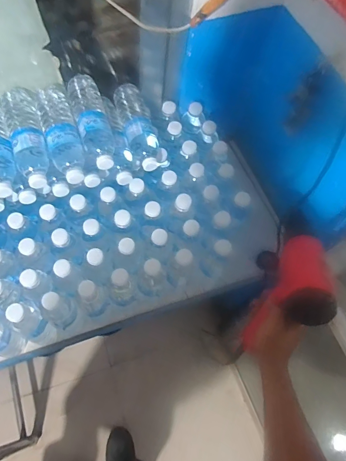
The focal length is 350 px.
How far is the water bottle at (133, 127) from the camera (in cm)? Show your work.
Opposite edges: (123, 84), (153, 170)
True size ~ 19.6 cm
Size in pixels = sqrt((153 - 123)**2 + (170 - 84)**2) = 91 px
Depth = focal length * true size / size in pixels = 350 * 19.6 / 91 = 75.4 cm
